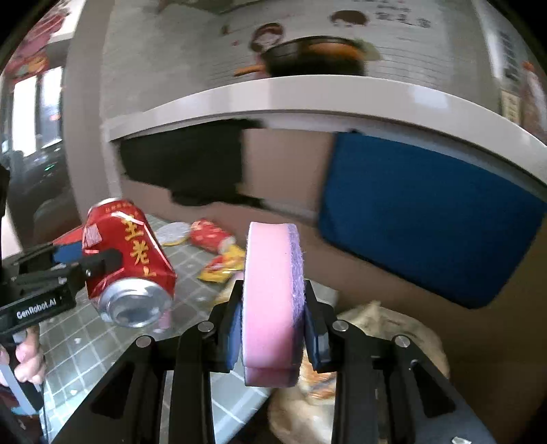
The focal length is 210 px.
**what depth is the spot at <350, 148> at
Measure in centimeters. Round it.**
I'd say 26 cm.

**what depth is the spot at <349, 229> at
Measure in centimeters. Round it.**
That's 31 cm.

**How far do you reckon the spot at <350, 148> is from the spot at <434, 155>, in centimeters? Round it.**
12 cm or so.

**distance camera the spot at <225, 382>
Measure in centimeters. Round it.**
Roughly 21 cm from the viewpoint.

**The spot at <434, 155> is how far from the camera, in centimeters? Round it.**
The depth is 20 cm.

